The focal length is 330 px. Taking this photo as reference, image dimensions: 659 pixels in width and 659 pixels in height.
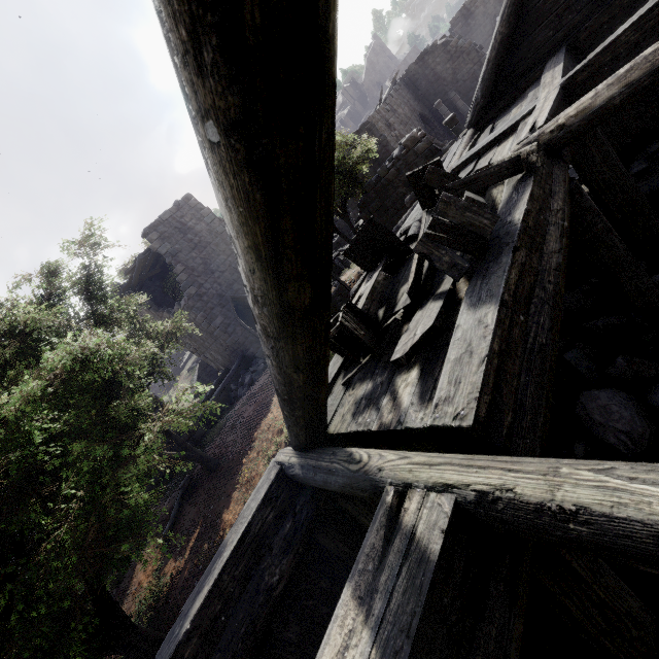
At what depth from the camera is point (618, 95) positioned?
3.84m

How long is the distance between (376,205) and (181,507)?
48.9 feet

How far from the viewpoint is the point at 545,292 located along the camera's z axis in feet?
10.2

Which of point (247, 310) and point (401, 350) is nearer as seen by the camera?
point (401, 350)

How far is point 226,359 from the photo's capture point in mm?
21281

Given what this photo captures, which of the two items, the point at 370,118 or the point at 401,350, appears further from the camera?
the point at 370,118

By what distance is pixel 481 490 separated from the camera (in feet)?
5.85

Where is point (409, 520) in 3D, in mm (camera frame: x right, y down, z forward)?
(492, 1177, 2031)

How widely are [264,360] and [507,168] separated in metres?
16.1

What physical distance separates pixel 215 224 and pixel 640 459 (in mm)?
20914

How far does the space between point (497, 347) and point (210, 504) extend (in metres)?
10.5

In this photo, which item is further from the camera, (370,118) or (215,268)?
(370,118)

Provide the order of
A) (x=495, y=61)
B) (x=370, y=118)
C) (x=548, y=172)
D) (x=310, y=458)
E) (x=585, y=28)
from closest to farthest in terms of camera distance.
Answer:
1. (x=310, y=458)
2. (x=548, y=172)
3. (x=585, y=28)
4. (x=495, y=61)
5. (x=370, y=118)

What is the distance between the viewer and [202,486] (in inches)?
438

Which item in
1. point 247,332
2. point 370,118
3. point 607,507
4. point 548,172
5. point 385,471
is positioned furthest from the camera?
point 370,118

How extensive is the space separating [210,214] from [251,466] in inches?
630

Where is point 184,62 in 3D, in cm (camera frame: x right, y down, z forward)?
(-33, -61, 76)

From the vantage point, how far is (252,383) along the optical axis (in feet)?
54.1

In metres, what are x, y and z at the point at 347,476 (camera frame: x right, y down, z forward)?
(0.15, 1.24, 2.78)

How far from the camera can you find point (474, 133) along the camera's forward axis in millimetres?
8312

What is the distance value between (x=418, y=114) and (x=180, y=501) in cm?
3147

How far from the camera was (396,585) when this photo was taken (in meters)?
1.82

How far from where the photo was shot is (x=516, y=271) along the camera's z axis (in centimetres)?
303
